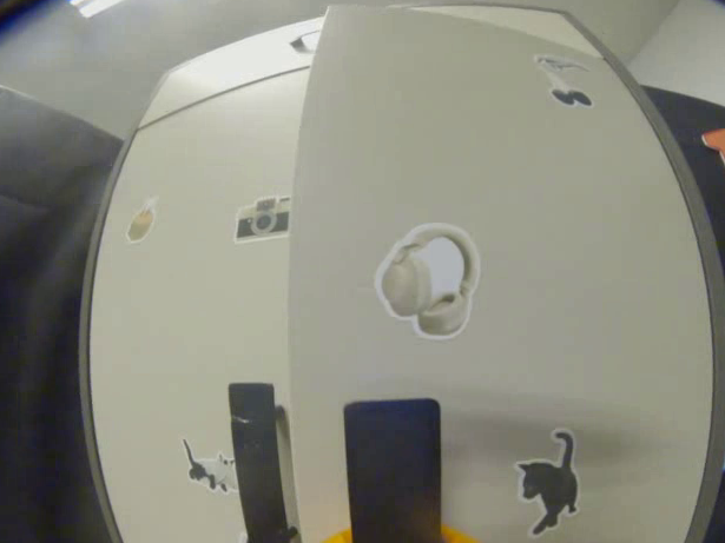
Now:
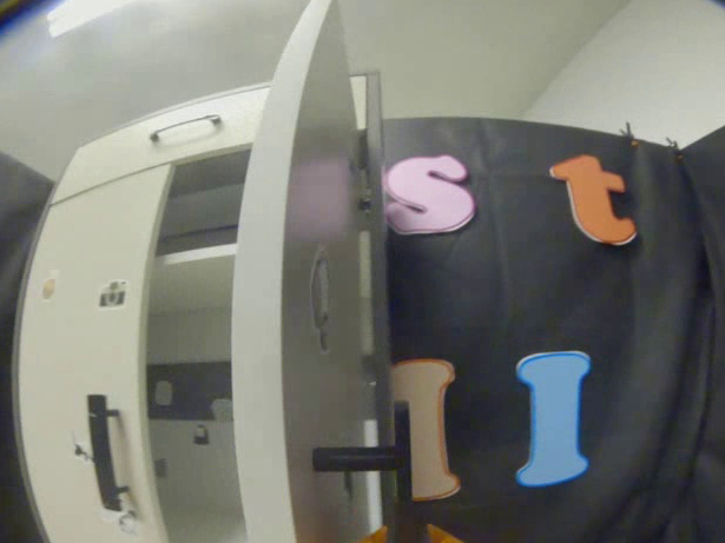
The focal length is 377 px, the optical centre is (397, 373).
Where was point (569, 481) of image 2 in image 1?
out of view
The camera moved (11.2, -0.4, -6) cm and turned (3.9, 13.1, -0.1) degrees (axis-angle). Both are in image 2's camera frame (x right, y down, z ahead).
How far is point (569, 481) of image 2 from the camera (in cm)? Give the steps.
Match in image 1: out of view, so can't triangulate
Estimated depth ≈ 45.0 cm
